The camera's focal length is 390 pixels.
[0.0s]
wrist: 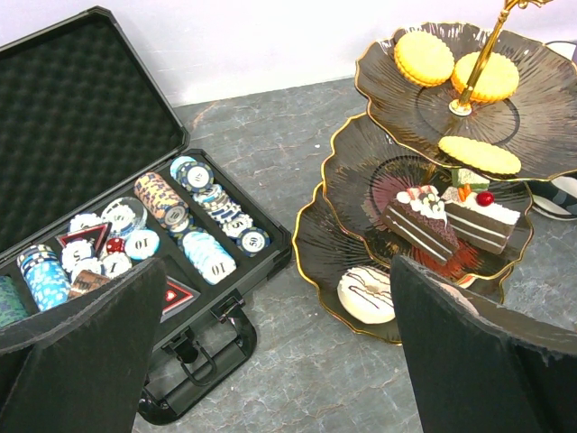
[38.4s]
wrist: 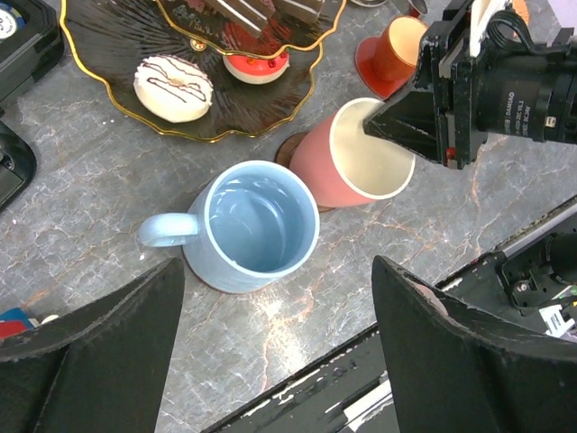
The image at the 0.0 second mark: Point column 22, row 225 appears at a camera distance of forty-seven centimetres.
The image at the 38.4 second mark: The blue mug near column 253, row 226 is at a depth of thirty-seven centimetres.
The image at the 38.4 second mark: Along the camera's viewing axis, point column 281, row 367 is thirty-seven centimetres out.
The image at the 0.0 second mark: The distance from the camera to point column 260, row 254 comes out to forty-five centimetres.
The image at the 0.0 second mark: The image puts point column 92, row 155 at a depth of fifty centimetres.
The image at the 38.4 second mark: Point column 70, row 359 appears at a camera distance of seven centimetres.
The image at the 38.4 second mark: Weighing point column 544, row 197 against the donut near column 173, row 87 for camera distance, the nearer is the donut near column 173, row 87.
